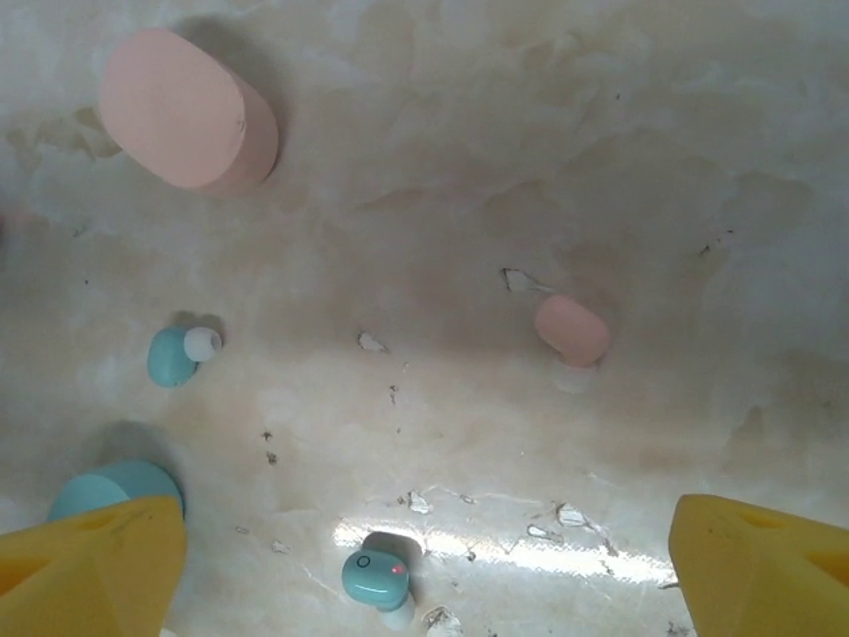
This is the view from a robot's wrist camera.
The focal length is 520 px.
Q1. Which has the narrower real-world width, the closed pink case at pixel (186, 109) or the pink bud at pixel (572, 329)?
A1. The pink bud.

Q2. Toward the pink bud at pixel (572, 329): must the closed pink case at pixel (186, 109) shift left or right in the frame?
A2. Right.

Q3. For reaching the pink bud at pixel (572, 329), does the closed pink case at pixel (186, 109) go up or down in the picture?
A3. Down.

